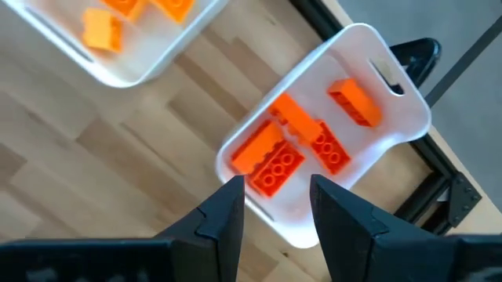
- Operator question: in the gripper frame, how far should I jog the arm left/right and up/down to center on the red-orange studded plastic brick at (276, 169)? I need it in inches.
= right: 0.5; down: 3.2
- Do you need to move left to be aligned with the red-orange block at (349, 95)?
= No
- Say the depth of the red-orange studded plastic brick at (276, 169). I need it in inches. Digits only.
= 11.8
